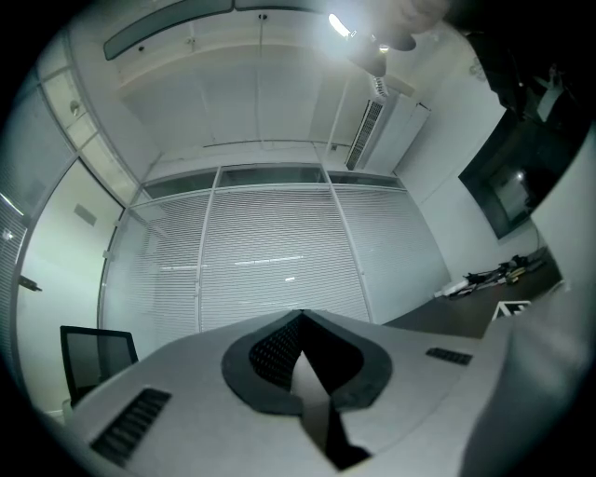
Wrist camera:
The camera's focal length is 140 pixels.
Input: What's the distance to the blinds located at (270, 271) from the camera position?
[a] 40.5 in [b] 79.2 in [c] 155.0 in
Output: a
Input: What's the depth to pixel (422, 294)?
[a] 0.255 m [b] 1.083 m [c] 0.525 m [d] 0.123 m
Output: b
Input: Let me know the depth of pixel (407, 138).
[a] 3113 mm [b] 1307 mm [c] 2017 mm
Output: b
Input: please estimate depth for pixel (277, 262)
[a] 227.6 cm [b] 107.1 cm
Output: b
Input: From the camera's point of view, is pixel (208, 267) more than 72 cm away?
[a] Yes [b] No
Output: a
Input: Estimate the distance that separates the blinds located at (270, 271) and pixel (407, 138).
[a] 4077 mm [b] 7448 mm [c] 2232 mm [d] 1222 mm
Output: c
